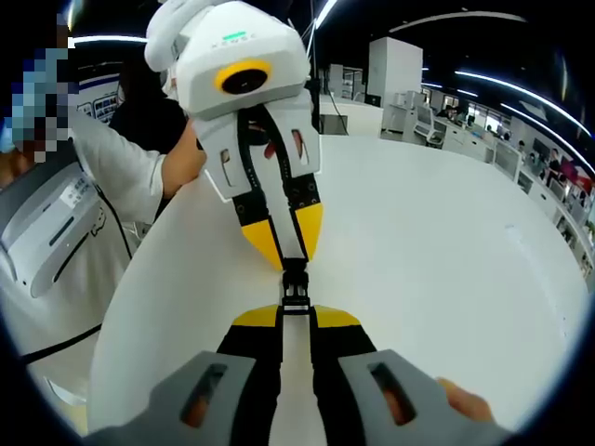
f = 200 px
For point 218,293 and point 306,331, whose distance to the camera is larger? Point 218,293 is the more distant one.
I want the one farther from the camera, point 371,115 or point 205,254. Point 371,115 is more distant.
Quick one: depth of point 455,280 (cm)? Looks like 14.8 centimeters.
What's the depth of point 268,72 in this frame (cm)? Somewhere near 7.7 centimeters.
